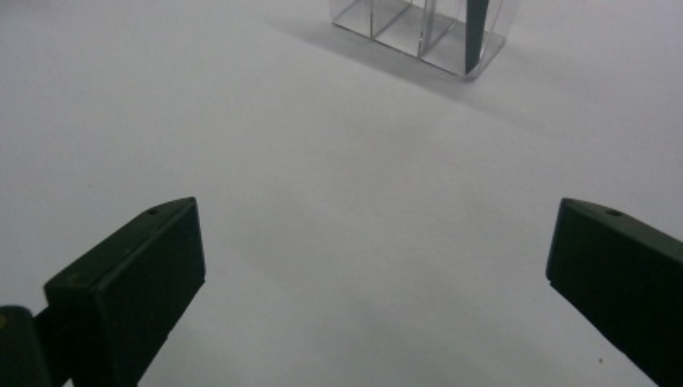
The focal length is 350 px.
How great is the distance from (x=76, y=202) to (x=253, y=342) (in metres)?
0.14

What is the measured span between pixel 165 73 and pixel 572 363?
312mm

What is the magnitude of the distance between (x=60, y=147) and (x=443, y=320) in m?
0.27

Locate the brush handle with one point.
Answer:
(474, 33)

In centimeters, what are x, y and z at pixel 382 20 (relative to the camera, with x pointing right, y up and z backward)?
(3.0, 12.3, -24.9)

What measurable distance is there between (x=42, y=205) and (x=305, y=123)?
16.9 centimetres

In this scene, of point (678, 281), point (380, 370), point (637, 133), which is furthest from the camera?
point (637, 133)

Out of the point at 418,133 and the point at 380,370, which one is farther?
the point at 418,133

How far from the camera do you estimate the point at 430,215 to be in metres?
0.19

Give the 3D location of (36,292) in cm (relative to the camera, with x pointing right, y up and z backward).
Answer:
(-16.1, -5.3, -18.4)

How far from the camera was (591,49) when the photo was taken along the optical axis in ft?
0.82

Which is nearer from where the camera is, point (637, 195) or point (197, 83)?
point (637, 195)

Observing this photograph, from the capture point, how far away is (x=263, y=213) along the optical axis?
19.9cm

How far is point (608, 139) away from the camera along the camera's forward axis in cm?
21.0

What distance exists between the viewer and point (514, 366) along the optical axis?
151mm

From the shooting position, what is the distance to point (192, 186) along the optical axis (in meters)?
0.21

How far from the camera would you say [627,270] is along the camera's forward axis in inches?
2.83

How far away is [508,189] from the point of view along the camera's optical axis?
0.20m
